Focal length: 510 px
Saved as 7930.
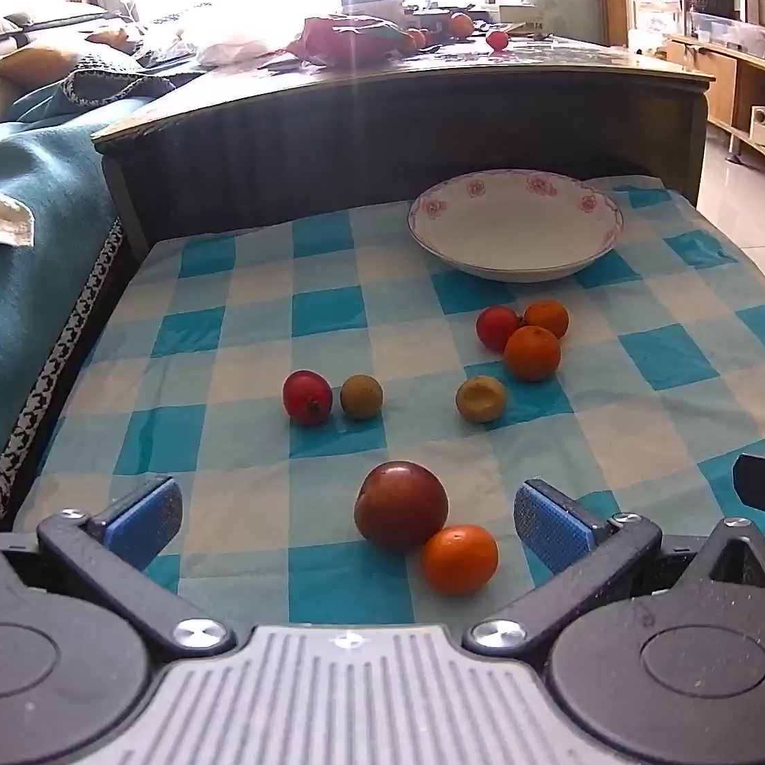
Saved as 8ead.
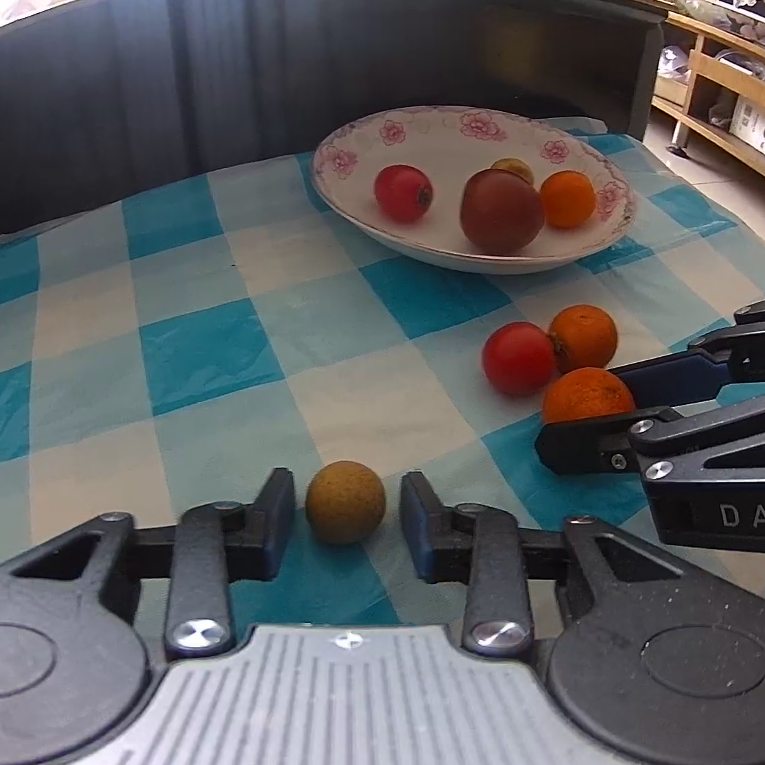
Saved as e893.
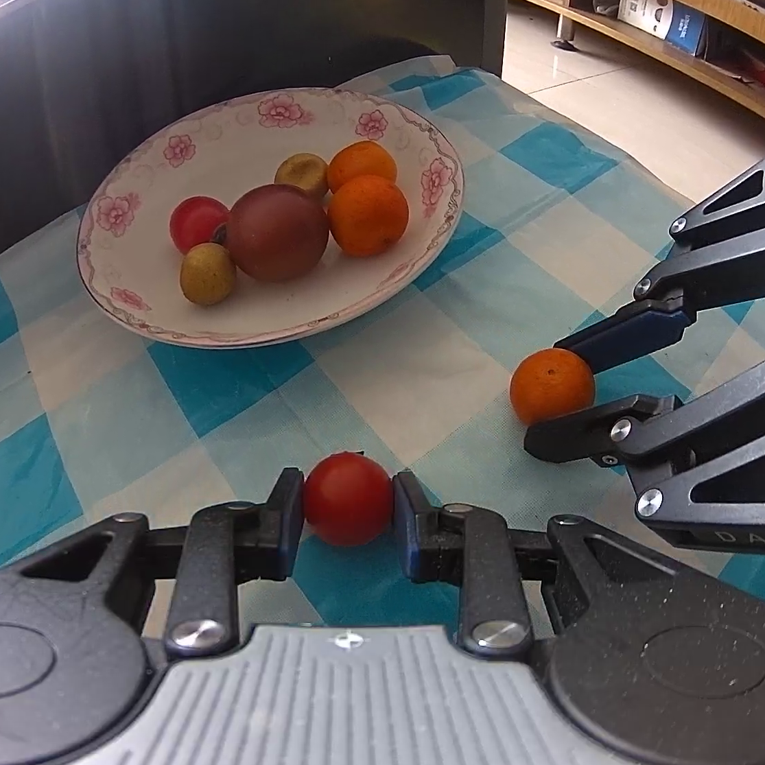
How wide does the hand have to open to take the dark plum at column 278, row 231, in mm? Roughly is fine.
41 mm.
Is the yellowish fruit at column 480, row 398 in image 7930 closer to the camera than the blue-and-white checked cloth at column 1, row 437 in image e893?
No.
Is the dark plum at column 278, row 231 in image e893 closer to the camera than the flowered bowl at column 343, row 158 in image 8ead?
Yes.
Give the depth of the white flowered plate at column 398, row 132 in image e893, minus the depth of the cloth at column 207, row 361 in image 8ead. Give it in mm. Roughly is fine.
36 mm.
